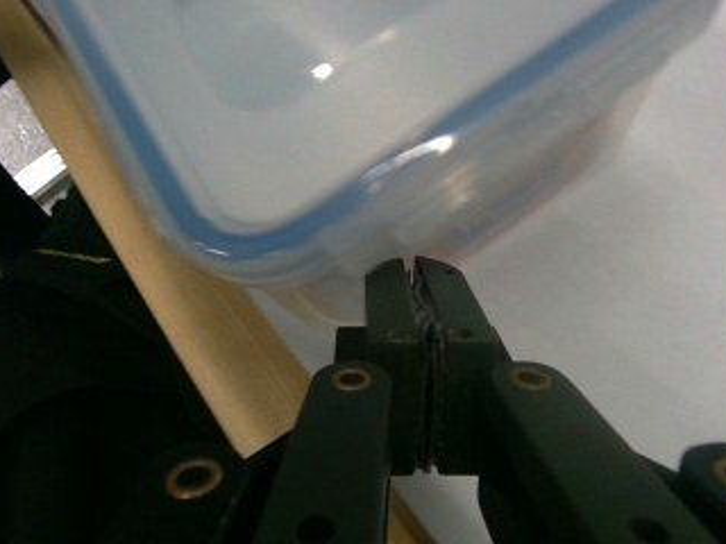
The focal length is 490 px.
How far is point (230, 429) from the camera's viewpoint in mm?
159

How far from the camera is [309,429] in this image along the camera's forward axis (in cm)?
6.3

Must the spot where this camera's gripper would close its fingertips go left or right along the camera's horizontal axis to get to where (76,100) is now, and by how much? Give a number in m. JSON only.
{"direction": "left", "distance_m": 0.145}

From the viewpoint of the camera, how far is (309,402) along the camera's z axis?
68 mm

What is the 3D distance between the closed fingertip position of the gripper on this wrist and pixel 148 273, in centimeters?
12.0

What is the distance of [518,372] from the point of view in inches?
2.90

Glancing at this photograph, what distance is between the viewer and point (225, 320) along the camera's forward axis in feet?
0.575

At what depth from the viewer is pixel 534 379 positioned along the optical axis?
73mm

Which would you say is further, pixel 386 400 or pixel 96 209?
pixel 96 209

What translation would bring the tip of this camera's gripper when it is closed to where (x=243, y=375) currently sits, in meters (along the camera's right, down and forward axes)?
(-0.050, 0.028, 0.053)

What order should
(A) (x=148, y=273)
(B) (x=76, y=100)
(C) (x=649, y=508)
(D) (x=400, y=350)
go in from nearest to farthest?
(C) (x=649, y=508) < (D) (x=400, y=350) < (A) (x=148, y=273) < (B) (x=76, y=100)

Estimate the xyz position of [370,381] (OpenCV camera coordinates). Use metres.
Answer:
(0.001, 0.016, 0.072)

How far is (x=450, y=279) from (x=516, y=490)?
0.050 meters

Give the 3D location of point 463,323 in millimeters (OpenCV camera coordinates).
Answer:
(17, 9, 85)

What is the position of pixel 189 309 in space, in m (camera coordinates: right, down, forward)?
(-0.063, 0.014, 0.180)

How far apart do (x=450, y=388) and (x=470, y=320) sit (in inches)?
0.51

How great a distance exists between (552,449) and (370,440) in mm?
22

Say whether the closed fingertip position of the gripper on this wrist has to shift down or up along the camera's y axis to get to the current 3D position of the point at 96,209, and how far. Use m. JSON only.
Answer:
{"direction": "up", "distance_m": 0.033}

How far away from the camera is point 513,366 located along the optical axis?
0.076 meters

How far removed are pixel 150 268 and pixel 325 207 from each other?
10.8 centimetres

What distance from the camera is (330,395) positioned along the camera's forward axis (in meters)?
0.069

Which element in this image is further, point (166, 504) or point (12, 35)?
point (12, 35)

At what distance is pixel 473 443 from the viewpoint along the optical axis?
7.8 cm

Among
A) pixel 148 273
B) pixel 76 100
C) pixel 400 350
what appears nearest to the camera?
pixel 400 350

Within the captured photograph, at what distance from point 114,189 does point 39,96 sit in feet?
0.270

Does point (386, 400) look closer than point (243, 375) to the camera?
Yes

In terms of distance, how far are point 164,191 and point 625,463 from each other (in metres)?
0.115
